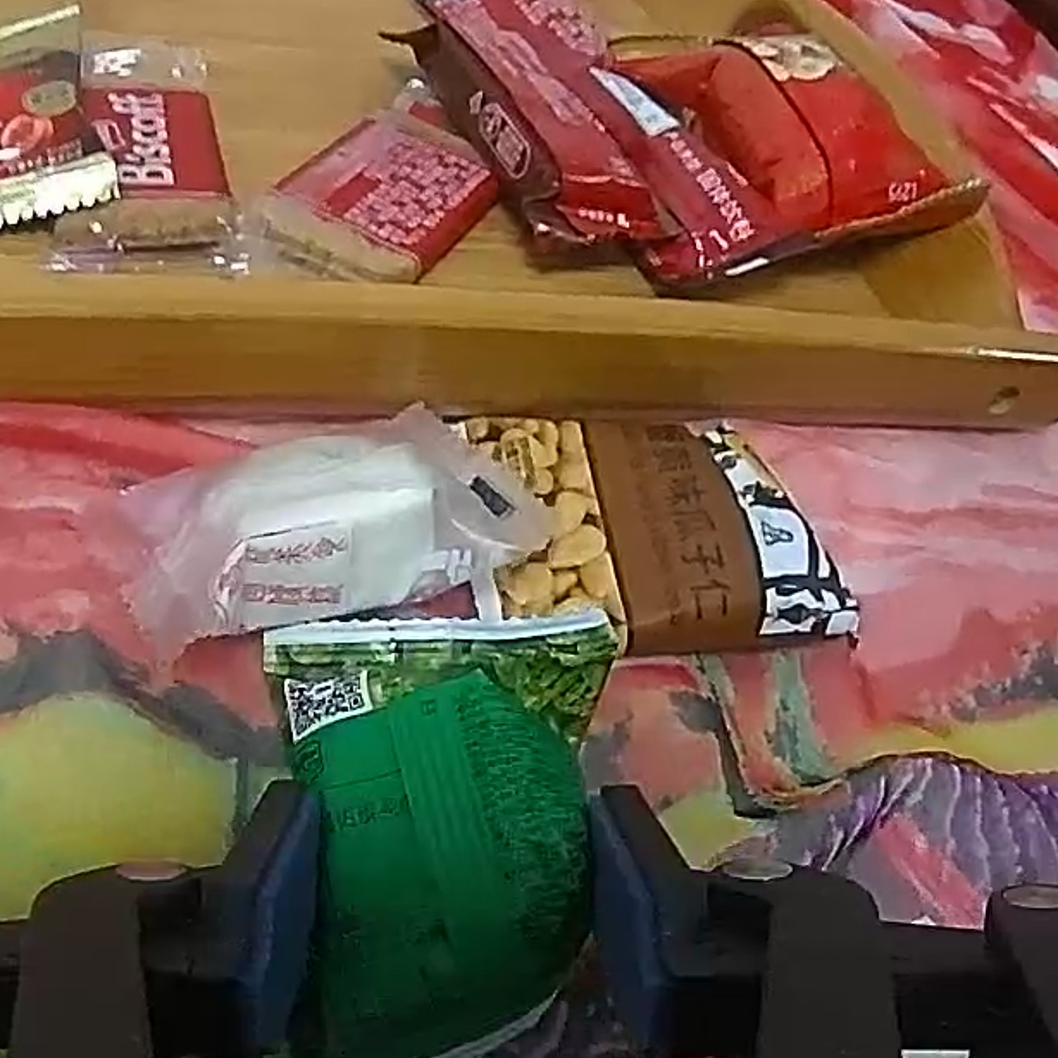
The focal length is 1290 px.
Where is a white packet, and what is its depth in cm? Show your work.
Position in the image: (317, 521)
Edges: (141, 570), (515, 482)
Span in pixels = sqrt((515 - 141)^2 + (570 - 482)^2) = 384 px
Real span: about 5.8 cm
Depth = focal length * real span / span in pixels = 1290 * 5.8 / 384 = 19.5 cm
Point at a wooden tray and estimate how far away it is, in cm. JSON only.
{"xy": [197, 357], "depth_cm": 20.7}
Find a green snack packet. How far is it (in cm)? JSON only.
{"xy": [447, 796], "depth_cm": 14.4}
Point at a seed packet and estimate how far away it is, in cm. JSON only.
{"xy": [645, 521], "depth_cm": 22.2}
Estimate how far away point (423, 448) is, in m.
0.194
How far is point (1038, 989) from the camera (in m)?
0.079
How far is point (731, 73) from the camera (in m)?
0.300
